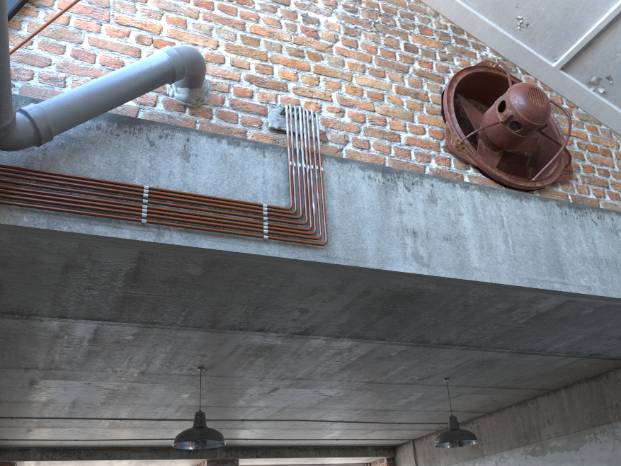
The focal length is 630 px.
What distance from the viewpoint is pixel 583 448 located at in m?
7.71

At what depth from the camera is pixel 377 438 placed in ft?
36.0

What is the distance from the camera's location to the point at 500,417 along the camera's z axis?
9207mm

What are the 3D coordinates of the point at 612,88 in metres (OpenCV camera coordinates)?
(2.25, -1.08, 4.63)

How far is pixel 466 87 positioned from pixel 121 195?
2.79 meters

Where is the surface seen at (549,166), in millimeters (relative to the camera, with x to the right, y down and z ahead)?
(1704, -471, 4426)

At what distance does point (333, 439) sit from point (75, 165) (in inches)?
349

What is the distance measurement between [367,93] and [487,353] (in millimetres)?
3676

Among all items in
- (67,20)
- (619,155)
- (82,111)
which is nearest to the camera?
(82,111)

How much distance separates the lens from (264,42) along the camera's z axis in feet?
12.6

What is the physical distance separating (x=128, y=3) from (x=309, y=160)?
1.36m

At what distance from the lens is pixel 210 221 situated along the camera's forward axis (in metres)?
2.98

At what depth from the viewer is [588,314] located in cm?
411

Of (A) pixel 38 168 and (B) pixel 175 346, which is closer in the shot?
(A) pixel 38 168

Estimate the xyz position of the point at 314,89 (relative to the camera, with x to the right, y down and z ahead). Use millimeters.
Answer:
(27, -867, 3815)

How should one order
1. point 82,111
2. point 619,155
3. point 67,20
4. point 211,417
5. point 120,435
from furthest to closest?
point 120,435
point 211,417
point 619,155
point 67,20
point 82,111

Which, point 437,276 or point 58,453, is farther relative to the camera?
point 58,453

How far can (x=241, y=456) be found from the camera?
10.7m

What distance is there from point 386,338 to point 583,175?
1.85 metres

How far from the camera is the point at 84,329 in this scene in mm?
5165

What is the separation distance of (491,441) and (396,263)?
23.3 feet

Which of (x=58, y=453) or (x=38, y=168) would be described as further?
(x=58, y=453)

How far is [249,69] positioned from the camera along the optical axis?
12.1 feet
